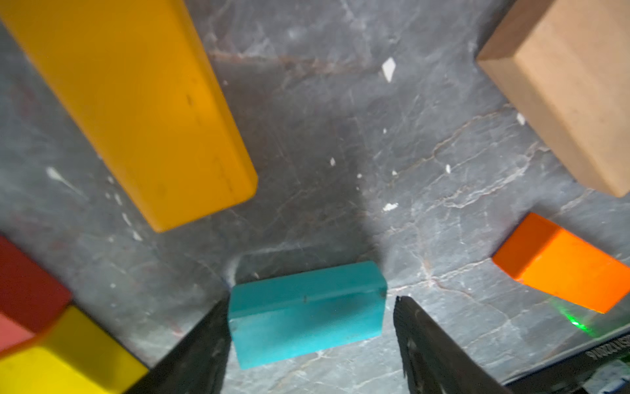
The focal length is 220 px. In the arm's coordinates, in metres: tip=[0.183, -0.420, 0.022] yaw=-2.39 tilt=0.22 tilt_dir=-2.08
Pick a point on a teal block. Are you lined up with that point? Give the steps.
Teal block: at (296, 315)
Where the gripper would land: (314, 313)
Offset right in the picture ≈ -0.009 m
Offset up in the picture ≈ 0.012 m
Picture right, in the arm's axes = (cos(yaw), sin(yaw)) = (cos(-2.39), sin(-2.39)) = (-0.731, -0.683)
Picture up, in the arm's axes = (-sin(yaw), cos(yaw)) = (0.683, -0.731)
Move = offset right × picture right + offset up × picture up = -0.009 × (-0.731, -0.683) + 0.012 × (0.683, -0.731) = (0.015, -0.003) m
Target = tip + move = (0.183, -0.420) + (0.015, -0.003) = (0.198, -0.423) m
Length of the move = √(0.015² + (-0.003)²) = 0.015 m
Lined up (within 0.02 m)? 0.015 < 0.02, so yes
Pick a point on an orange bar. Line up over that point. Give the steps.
Orange bar: at (543, 256)
Where the gripper would land: (314, 313)
Offset right in the picture ≈ 0.101 m
Offset up in the picture ≈ 0.019 m
Picture right, in the arm's axes = (cos(yaw), sin(yaw)) = (cos(-2.39), sin(-2.39)) = (-0.731, -0.683)
Picture up, in the arm's axes = (-sin(yaw), cos(yaw)) = (0.683, -0.731)
Move = offset right × picture right + offset up × picture up = 0.101 × (-0.731, -0.683) + 0.019 × (0.683, -0.731) = (-0.061, -0.083) m
Target = tip + move = (0.183, -0.420) + (-0.061, -0.083) = (0.122, -0.503) m
Length of the move = √((-0.061)² + (-0.083)²) = 0.103 m
Already lined up (within 0.02 m)? 0.103 ≥ 0.02, so no
